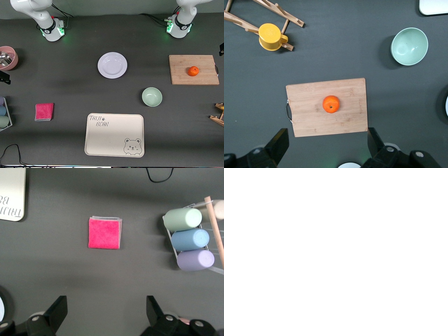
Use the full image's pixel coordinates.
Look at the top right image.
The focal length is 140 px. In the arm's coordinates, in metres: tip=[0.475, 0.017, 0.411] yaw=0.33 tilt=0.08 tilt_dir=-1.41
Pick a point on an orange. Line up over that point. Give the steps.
Orange: pixel (330, 104)
Spot straight below the gripper: (335, 84)
Gap right in the image: about -0.019 m
Gap up in the image: about -0.068 m
Image right, in the arm's axes = (cos(yaw), sin(yaw)) = (cos(0.33), sin(0.33)) = (0.946, 0.324)
Image up, in the arm's axes = (-sin(yaw), cos(yaw)) = (-0.324, 0.946)
Move = gap right * image right + gap up * image up = -0.019 * (0.946, 0.324) + (-0.068) * (-0.324, 0.946) = (0.004, -0.070) m
Target = tip + move = (0.475, 0.017) + (0.004, -0.070) = (0.479, -0.053) m
Distance to move = sqrt(0.004^2 + (-0.070)^2) = 0.070 m
Already lined up (within 0.02 m)? 0.070 >= 0.02, so no
